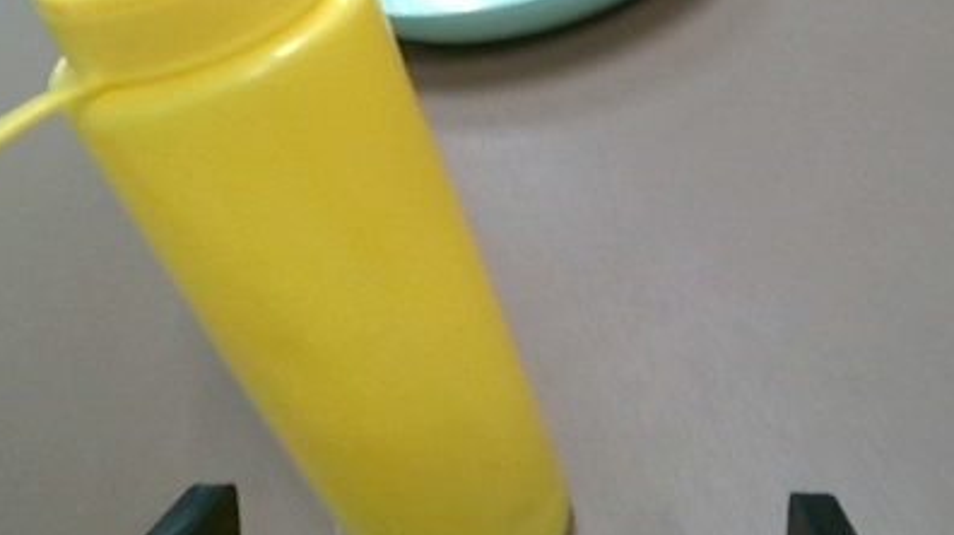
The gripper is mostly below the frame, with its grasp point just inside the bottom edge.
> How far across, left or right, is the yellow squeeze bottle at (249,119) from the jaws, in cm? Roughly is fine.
Left: 3 centimeters.
